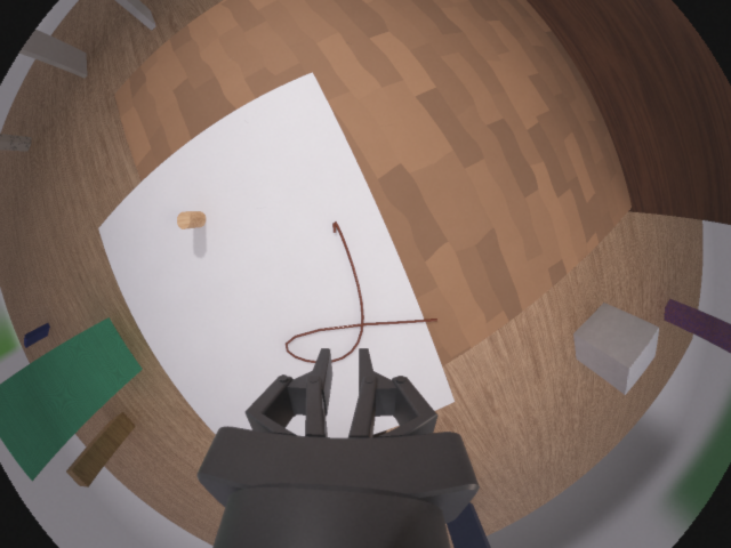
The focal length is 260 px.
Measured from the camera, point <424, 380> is 36.3cm away.
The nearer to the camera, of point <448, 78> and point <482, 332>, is point <448, 78>.
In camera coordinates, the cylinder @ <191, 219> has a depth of 25.4cm.
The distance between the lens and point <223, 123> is 26.4cm.
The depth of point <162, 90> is 23.6cm.
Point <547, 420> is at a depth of 138.1cm.
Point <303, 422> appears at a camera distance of 37.0cm.
